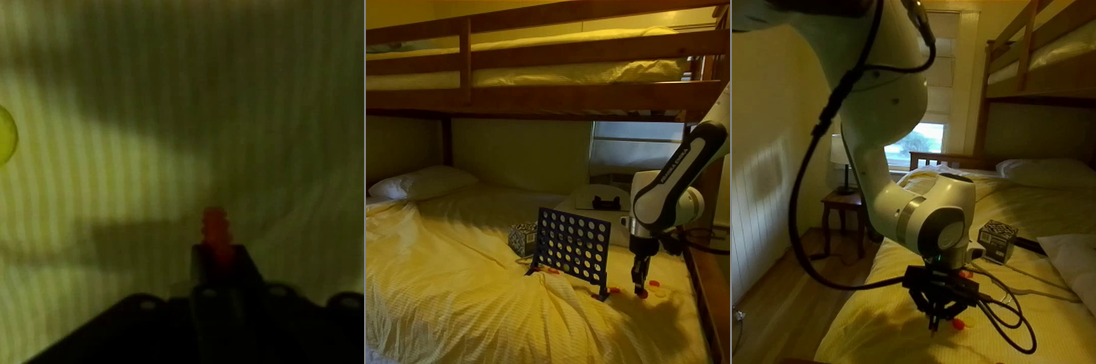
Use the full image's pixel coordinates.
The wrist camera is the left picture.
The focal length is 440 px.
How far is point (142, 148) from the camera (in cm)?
19.5
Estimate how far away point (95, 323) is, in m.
0.112
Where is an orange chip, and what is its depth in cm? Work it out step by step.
Position in the image: (216, 224)
Edge pixels: (202, 238), (231, 235)
Size in pixels = √((231 − 202)² + (238 − 235)²) = 29 px
True size ≈ 1.1 cm
Distance from the camera = focal length × true size / size in pixels = 440 × 1.1 / 29 = 16.7 cm
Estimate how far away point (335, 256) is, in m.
0.213
